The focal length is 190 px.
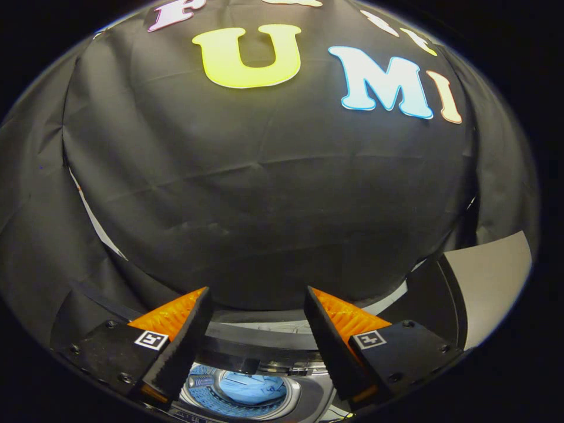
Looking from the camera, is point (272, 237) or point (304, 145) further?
point (272, 237)

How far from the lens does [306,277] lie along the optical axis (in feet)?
2.692

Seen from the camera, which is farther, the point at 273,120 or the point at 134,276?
the point at 134,276

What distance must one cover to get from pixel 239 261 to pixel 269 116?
0.603 meters

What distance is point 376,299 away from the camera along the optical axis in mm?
997

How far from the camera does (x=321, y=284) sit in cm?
86.1

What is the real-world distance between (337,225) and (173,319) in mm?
661

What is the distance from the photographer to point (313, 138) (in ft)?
1.745

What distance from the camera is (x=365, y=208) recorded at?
65.8 cm

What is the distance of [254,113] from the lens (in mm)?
476

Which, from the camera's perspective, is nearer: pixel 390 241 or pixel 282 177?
pixel 282 177

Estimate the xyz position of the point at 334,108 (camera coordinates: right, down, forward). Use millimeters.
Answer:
(165, -350, 485)

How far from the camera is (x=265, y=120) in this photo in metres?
0.491

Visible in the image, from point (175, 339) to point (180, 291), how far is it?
0.868m

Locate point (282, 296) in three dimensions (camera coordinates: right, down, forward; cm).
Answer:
(1.0, 48.8, 88.3)

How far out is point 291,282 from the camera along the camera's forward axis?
832 mm

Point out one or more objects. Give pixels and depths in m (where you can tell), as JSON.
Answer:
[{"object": "light blue garment", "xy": [252, 388]}, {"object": "light strip", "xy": [96, 224], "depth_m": 0.425}]

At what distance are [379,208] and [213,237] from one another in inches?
24.28
